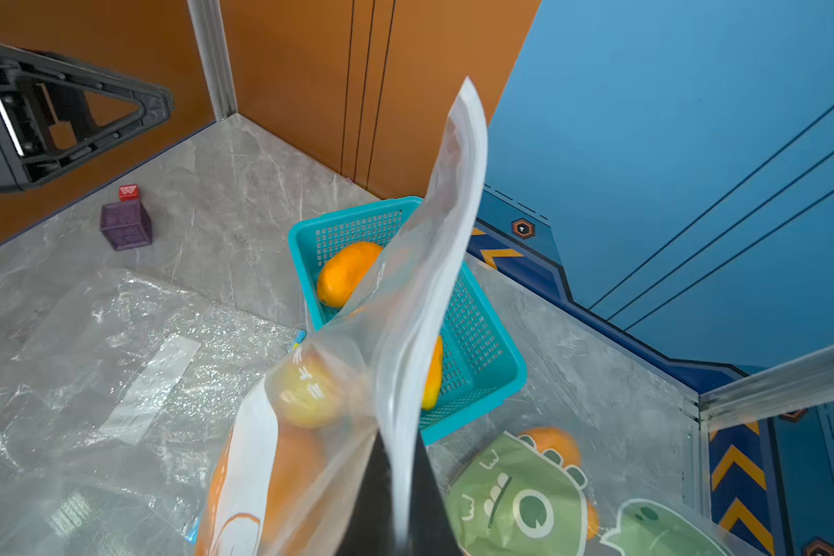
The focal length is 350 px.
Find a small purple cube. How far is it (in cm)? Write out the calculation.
Location: (125, 224)
Opposite edges: (120, 201), (129, 247)
Apparent size = √((129 − 120)² + (247 − 201)²) = 47 px
Real size ≈ 7.4 cm
Depth = focal length × real size / apparent size = 350 × 7.4 / 47 = 55.1 cm
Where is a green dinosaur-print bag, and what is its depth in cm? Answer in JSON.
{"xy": [520, 500], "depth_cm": 40.7}
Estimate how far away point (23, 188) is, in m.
0.181
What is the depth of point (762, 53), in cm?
37.0
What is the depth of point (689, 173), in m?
0.470
